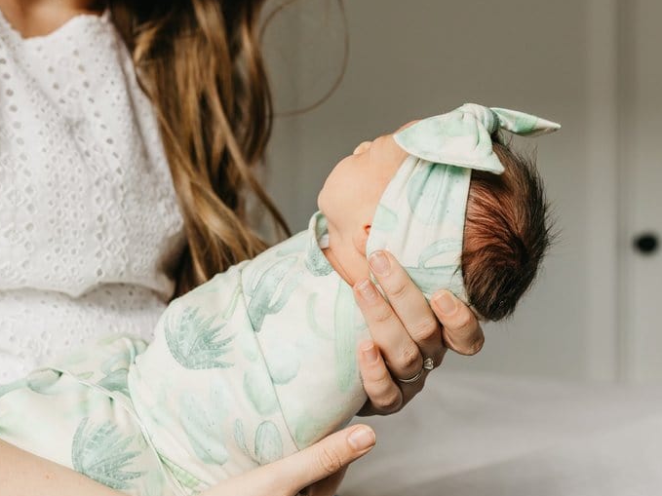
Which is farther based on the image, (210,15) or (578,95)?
(578,95)

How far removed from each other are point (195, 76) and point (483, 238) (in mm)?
567

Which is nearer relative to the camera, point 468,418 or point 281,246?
point 281,246

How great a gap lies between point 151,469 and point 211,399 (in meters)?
0.08

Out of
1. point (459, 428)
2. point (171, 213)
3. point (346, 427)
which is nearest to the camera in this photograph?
point (346, 427)

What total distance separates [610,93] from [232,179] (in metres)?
2.34

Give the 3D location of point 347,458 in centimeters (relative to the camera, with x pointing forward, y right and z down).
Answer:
(74, 1, 16)

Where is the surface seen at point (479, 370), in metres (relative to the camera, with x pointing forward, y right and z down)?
(3.61, 0.54, 0.45)

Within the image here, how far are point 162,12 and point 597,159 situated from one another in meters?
2.36

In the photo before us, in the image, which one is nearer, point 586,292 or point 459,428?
point 459,428

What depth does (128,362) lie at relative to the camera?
884 mm

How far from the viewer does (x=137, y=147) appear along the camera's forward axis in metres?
1.11

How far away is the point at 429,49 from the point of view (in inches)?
143

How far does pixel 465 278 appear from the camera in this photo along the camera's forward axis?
751 mm

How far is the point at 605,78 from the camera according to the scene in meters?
3.29

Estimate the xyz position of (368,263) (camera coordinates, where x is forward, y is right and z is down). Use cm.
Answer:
(76, 3, 1)

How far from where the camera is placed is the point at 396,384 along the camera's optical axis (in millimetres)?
802

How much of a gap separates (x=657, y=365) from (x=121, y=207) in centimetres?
262

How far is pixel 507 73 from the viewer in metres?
3.52

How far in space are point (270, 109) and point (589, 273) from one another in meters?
2.25

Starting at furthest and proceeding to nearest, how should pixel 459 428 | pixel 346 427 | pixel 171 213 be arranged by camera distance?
pixel 459 428
pixel 171 213
pixel 346 427

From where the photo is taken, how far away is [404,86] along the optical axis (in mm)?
3690

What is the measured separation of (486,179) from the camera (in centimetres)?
75
